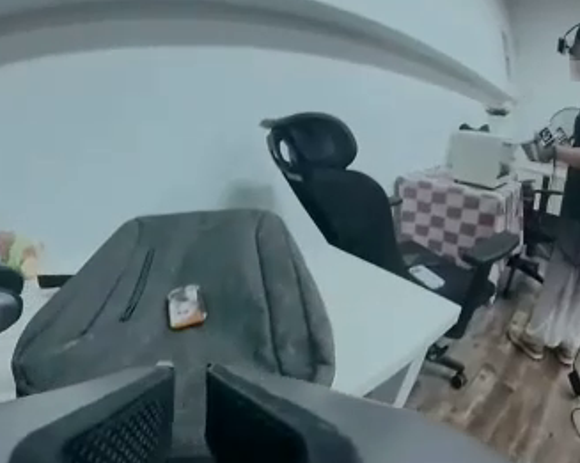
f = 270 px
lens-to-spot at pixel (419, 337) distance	34 centimetres
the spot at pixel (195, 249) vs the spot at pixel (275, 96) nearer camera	the spot at pixel (195, 249)
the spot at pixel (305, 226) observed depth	125 centimetres
